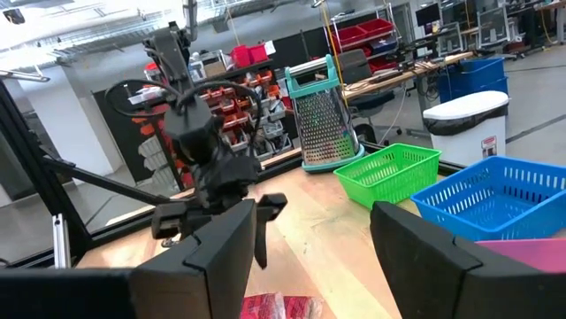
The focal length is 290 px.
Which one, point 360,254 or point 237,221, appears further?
point 360,254

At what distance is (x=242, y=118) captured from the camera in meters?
2.290

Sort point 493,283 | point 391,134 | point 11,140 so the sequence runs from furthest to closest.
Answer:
point 391,134
point 11,140
point 493,283

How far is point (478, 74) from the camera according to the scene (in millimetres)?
2706

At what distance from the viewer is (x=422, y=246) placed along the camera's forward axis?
0.072 meters

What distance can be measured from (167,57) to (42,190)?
1.568ft

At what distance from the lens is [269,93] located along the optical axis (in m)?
2.299

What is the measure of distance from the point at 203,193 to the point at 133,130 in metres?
3.628

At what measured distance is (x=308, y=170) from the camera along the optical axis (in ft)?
2.318

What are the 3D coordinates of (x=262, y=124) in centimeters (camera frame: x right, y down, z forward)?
(-18.0, -29.3, 231.1)

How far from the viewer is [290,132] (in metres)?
2.438

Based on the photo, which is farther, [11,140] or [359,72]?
[359,72]

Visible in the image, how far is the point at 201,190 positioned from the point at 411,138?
3107mm

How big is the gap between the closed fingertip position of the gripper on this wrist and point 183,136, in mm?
285

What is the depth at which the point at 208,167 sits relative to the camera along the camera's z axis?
0.386 metres

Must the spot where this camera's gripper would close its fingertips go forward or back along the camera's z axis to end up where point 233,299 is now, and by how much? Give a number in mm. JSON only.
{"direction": "back", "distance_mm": 31}

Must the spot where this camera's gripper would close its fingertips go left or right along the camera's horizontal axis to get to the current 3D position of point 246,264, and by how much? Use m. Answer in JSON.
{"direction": "left", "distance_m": 0.023}

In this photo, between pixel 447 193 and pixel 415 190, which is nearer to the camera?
pixel 447 193

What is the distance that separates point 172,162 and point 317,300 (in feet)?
8.715

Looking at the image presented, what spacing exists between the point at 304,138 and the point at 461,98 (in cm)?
156.6

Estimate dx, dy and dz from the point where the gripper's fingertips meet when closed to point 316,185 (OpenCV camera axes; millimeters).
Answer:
(60, 36, 526)

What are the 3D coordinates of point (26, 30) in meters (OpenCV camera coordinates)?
(-3.163, -1.597, 3.473)

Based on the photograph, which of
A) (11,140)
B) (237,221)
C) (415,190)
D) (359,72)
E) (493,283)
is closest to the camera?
(493,283)

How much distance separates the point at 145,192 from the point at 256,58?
180.2 centimetres

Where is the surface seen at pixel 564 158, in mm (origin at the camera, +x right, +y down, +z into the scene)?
(1864, -18, 1880)

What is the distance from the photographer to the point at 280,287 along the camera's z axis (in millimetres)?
367

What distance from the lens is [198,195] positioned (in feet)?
1.262
